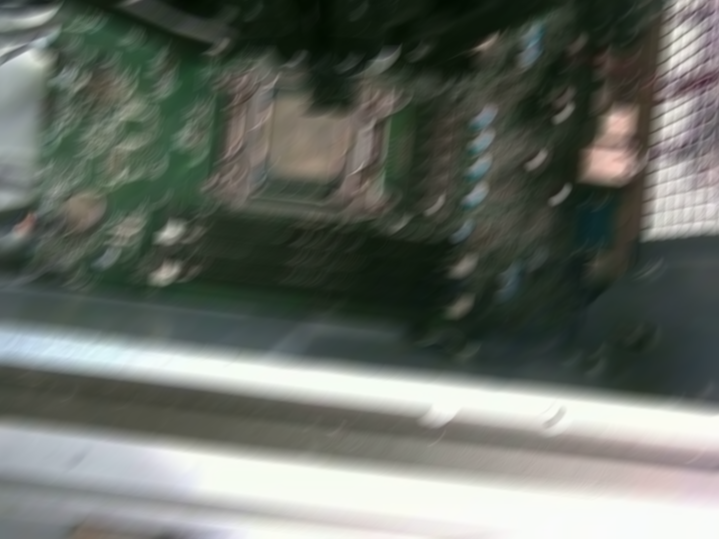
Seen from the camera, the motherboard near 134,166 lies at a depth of 23.8 cm.
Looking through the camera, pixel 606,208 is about 22.4 cm away.
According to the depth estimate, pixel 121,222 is 23.8 cm from the camera.
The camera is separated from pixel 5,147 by 25.4 cm.
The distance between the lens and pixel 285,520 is 25.9 cm.
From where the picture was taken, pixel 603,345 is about 17.0 cm away.
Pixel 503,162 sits 23.6 cm from the camera.
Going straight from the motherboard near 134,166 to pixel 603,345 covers 24.1 cm.
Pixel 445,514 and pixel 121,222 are 24.6 cm apart.
